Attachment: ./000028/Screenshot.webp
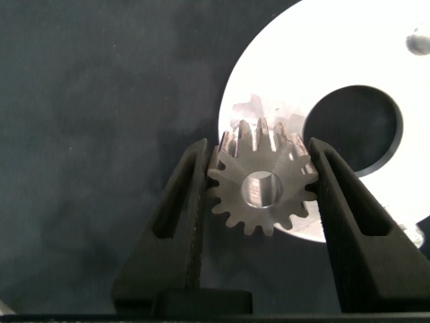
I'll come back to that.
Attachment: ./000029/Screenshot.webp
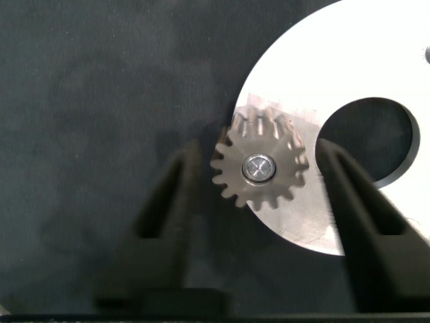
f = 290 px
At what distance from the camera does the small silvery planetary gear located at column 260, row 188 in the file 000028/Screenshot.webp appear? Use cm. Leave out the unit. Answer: 11.4
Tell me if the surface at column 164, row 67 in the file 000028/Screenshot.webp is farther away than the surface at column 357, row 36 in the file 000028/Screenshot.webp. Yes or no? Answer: Yes.
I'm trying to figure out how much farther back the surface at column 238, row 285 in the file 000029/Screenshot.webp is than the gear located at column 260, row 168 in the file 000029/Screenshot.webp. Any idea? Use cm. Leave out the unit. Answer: 8.2
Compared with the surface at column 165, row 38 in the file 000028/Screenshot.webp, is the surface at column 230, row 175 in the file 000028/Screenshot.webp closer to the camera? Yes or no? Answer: Yes.
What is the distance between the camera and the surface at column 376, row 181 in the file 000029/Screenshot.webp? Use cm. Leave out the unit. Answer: 15.7
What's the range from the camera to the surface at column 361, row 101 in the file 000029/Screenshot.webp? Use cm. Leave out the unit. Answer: 14.2
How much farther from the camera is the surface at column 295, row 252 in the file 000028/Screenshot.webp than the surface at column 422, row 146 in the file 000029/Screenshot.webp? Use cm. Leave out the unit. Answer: 4.9
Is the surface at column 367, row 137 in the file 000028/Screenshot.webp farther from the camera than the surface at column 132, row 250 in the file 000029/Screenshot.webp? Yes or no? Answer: Yes.
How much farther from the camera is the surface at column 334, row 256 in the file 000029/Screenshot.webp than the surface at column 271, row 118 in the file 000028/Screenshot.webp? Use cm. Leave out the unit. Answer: 3.3
